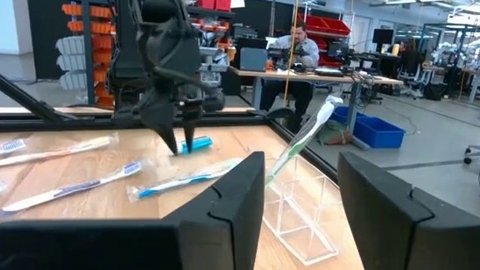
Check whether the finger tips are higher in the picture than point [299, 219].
Yes.
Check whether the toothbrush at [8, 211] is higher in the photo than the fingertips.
No.
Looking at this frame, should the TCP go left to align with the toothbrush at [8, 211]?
Yes.
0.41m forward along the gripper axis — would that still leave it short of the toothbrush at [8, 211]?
No.
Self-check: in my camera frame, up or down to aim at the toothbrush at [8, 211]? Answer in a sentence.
For the jaws to point directly at the toothbrush at [8, 211], the camera frame direction is down.
